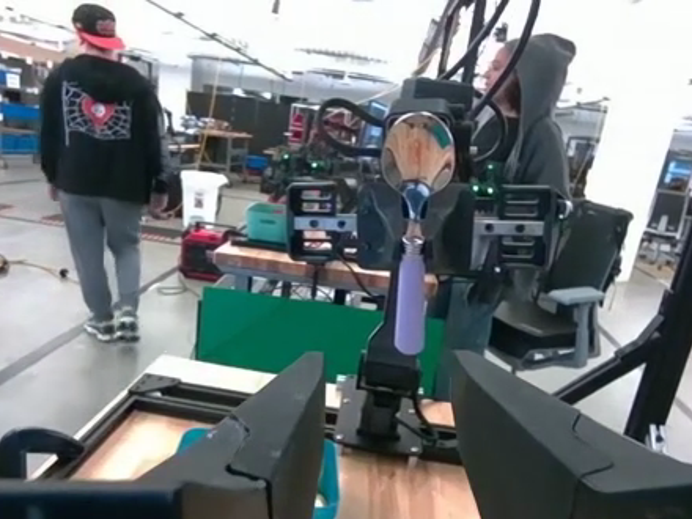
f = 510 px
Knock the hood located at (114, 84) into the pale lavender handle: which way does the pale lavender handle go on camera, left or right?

right

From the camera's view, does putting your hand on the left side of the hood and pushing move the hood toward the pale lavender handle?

yes

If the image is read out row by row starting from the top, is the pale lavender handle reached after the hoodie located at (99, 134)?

yes

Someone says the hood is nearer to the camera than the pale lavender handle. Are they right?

no

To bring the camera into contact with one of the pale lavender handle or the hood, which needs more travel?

the hood

